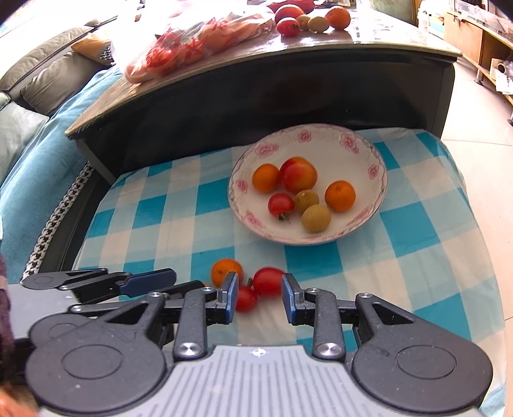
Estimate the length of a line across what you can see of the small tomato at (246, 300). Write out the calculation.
Physical size ≈ 2.5 cm
Opposite edges: (244, 313), (249, 287)
Size in pixels = √((249 − 244)² + (313 − 287)²) = 26 px
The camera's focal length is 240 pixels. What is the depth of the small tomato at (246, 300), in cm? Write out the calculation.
Depth = focal length × physical size / size in pixels = 240 × 2.5 / 26 = 23.1 cm
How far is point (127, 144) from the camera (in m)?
0.365
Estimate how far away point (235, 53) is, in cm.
24.2
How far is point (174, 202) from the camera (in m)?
0.340
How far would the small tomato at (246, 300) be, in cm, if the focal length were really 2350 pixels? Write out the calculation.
Depth = focal length × physical size / size in pixels = 2350 × 2.5 / 26 = 226.0 cm
